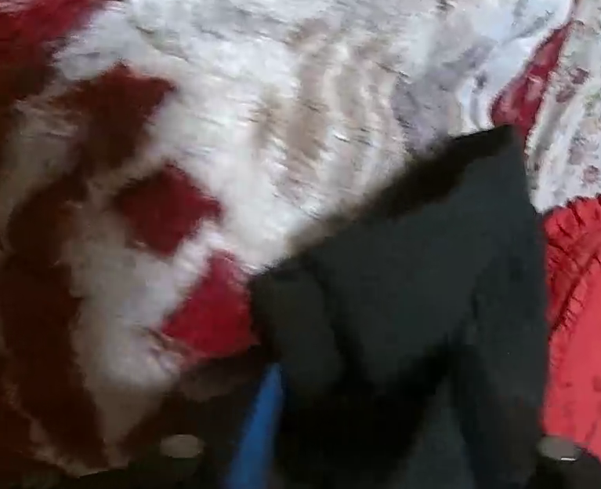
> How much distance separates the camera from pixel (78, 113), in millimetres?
87 millimetres from the camera.
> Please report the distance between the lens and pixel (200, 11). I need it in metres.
I'd estimate 0.091 metres.
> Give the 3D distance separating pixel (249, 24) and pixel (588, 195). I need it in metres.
About 0.577 metres, straight-line.
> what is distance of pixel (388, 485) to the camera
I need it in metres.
Looks like 0.125 metres.
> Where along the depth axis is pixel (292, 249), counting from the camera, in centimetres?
Its depth is about 12.2 centimetres.
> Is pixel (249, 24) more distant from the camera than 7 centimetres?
Yes
